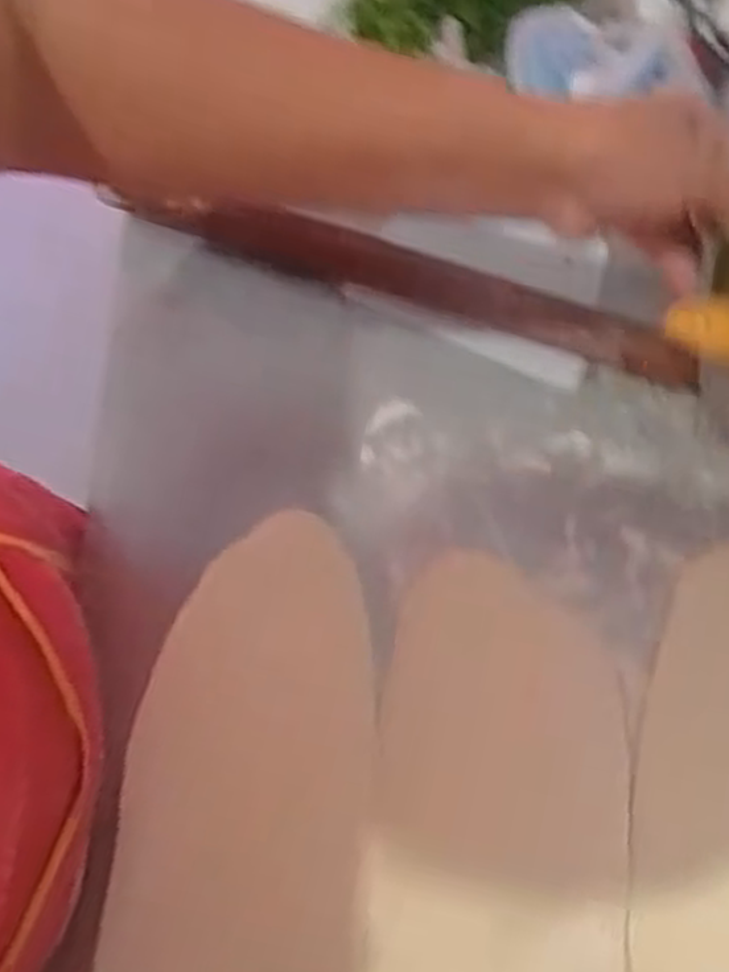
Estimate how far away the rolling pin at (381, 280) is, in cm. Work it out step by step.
Edge pixels: (122, 207), (701, 375)
True size ≈ 36.3 cm
Size in pixels = √((701 − 122)² + (375 − 207)²) = 603 px
Focal length ≈ 1040 px
Depth = focal length × true size / size in pixels = 1040 × 36.3 / 603 = 62.6 cm
